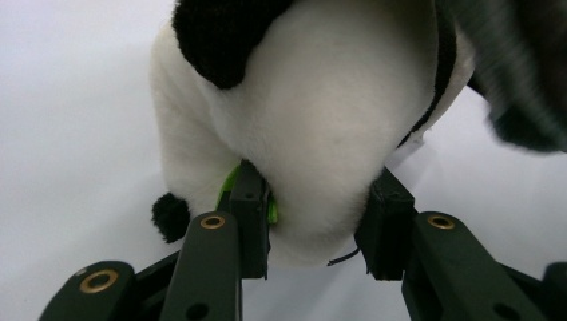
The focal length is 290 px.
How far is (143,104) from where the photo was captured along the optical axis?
20.8cm

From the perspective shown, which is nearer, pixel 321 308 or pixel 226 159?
pixel 226 159

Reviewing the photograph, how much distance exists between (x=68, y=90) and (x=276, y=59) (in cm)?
18.8

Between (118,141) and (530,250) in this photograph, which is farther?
(530,250)

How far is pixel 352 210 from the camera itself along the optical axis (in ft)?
0.288

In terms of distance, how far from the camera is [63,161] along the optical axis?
16.4 centimetres

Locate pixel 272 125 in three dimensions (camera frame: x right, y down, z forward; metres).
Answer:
(-0.003, -0.010, 0.081)

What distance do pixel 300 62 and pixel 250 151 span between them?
3.1cm

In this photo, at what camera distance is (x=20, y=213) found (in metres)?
0.141

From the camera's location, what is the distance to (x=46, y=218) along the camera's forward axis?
5.64 inches

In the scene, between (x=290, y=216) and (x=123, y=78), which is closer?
(x=290, y=216)

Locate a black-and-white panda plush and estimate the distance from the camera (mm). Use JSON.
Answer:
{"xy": [314, 100], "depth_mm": 76}

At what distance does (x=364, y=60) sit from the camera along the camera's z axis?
0.074 m

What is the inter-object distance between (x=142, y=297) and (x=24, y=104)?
18.4 centimetres

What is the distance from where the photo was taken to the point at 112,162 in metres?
0.173

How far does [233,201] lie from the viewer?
0.076m

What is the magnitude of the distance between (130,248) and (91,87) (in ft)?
0.407

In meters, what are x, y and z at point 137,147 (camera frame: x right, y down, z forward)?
(-0.094, -0.008, 0.185)
